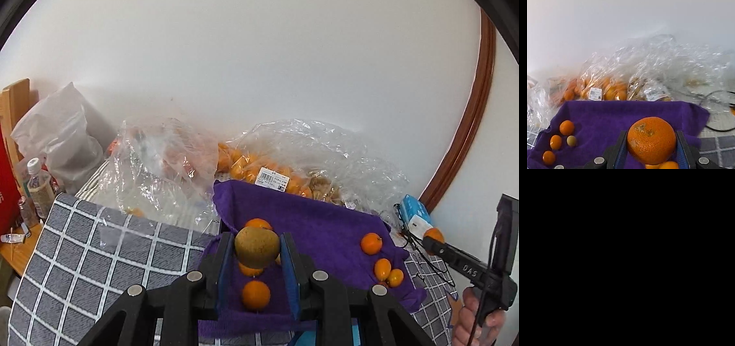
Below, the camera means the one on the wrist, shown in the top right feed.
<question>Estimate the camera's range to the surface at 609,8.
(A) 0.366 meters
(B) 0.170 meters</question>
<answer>(A)</answer>
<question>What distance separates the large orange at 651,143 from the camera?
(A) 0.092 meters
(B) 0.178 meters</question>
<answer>(A)</answer>
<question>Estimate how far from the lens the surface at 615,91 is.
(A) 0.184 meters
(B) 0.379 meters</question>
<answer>(B)</answer>
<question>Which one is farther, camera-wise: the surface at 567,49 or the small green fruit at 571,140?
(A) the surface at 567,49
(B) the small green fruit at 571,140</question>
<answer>(A)</answer>
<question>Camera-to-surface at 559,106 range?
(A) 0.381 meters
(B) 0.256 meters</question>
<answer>(A)</answer>
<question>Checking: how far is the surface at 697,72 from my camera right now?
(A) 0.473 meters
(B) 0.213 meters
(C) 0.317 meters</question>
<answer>(C)</answer>
